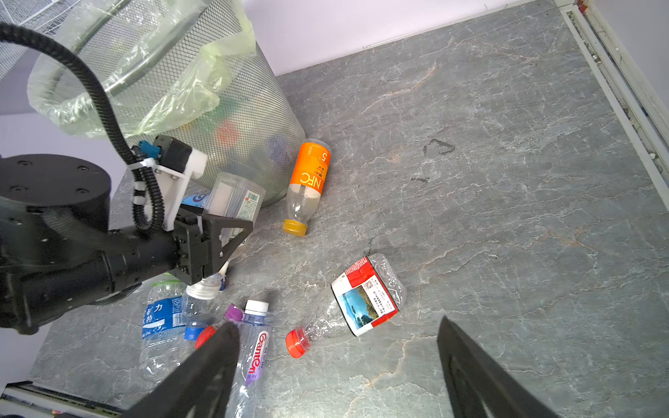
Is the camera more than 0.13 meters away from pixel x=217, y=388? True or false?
false
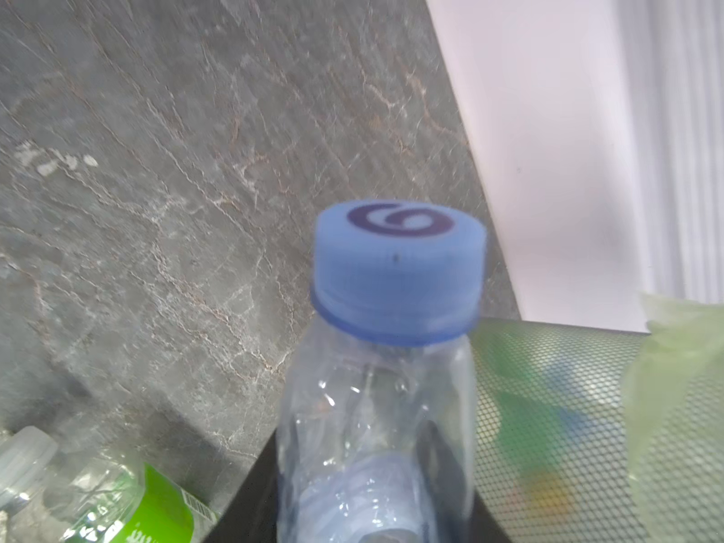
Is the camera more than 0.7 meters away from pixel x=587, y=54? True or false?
false
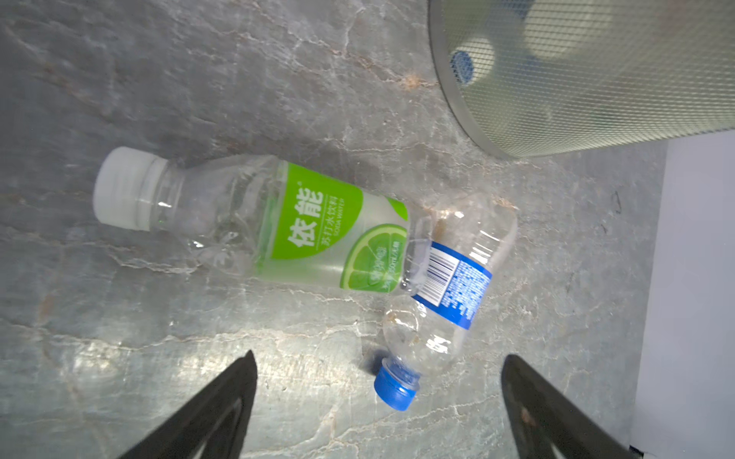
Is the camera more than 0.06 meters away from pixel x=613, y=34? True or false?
true
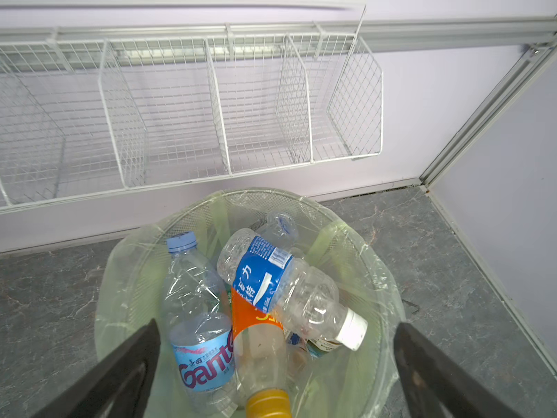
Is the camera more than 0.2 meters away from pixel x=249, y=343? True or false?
true
